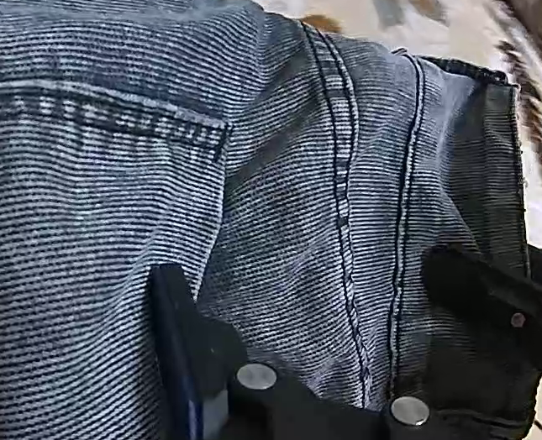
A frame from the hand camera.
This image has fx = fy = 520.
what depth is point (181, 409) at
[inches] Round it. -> 3 in
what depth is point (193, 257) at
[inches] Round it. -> 5 in
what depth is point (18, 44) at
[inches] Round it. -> 3 in
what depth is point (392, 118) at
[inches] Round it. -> 7 in
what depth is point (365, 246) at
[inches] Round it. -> 6 in
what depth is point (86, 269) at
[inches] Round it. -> 4 in
